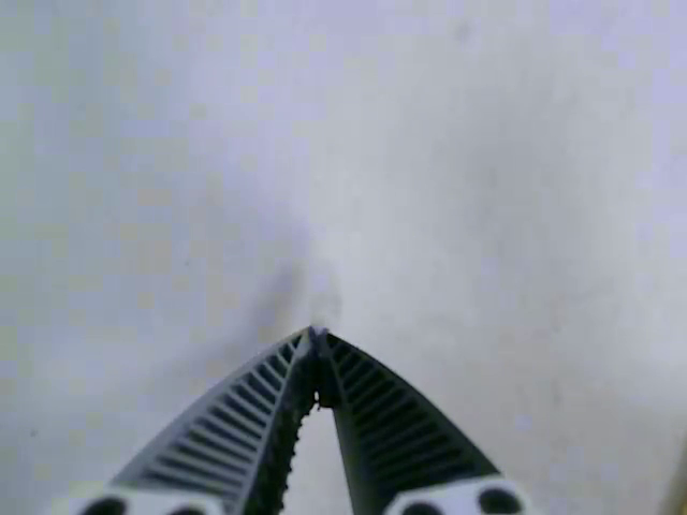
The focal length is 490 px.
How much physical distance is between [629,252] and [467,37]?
0.235 ft

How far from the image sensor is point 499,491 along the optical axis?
7.8cm

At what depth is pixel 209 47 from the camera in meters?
0.127

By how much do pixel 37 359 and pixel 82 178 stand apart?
0.052m

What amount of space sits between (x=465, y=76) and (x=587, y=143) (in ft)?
0.119

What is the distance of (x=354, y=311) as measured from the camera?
0.133 m

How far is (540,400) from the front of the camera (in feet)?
0.453

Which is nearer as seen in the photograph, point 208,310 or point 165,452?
point 165,452

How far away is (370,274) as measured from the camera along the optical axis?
0.431 ft

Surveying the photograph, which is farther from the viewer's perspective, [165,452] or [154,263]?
[154,263]

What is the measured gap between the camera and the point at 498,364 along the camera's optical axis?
135mm

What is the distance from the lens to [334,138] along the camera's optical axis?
0.418 feet

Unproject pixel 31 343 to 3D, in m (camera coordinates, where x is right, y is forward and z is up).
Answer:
(-0.083, 0.136, -0.026)

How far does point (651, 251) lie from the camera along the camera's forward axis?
132 mm

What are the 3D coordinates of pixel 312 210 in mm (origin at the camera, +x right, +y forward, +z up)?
(-5, 129, 11)

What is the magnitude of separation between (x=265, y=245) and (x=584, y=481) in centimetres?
11.7

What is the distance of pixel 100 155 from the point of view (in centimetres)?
12.9

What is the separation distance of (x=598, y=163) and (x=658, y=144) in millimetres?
16

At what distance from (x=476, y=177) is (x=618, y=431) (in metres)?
0.085

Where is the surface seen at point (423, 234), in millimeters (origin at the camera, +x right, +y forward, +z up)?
(24, 130, 5)
